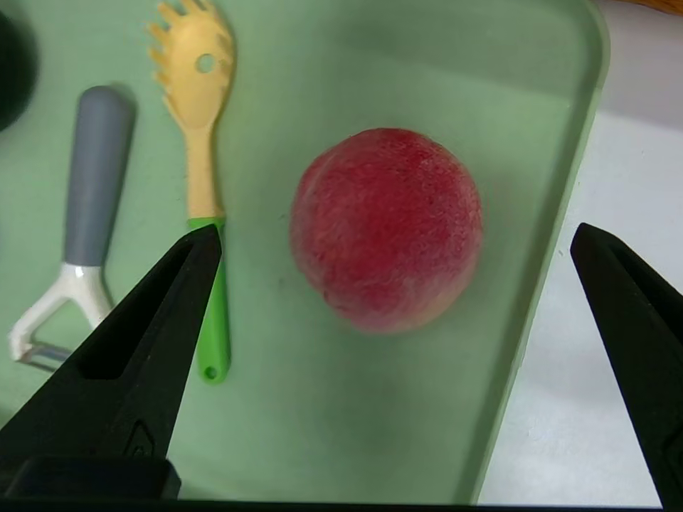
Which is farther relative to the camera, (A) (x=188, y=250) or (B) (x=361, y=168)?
(B) (x=361, y=168)

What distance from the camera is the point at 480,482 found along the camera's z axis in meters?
0.195

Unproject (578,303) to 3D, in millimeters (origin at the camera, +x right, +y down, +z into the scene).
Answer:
(103, 20, 196)

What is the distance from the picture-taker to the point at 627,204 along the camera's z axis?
7.67 inches

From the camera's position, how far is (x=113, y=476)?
0.062m

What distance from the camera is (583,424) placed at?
0.631 feet

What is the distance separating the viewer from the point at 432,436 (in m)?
0.203

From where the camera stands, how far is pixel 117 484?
6.1 centimetres

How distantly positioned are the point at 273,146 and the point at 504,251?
120 mm

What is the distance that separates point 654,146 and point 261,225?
17.9cm

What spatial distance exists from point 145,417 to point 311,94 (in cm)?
17.9

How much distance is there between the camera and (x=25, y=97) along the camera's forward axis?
0.253 meters

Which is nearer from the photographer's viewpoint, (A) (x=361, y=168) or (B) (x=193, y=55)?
(A) (x=361, y=168)

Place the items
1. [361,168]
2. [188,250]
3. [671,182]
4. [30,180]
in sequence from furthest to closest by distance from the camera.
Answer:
1. [30,180]
2. [671,182]
3. [361,168]
4. [188,250]

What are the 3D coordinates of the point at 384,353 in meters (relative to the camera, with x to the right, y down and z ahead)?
(0.020, 0.044, 0.210)

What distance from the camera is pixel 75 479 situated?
61 millimetres

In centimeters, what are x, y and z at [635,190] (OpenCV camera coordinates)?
(12.7, -2.8, 19.5)

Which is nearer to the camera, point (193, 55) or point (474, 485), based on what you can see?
point (474, 485)

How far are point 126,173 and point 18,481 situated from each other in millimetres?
206

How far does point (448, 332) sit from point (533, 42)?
5.29 inches

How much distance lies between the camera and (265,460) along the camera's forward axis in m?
0.218

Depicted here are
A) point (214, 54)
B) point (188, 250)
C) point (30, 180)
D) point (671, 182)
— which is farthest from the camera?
point (30, 180)

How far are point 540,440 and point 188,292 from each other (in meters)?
0.167
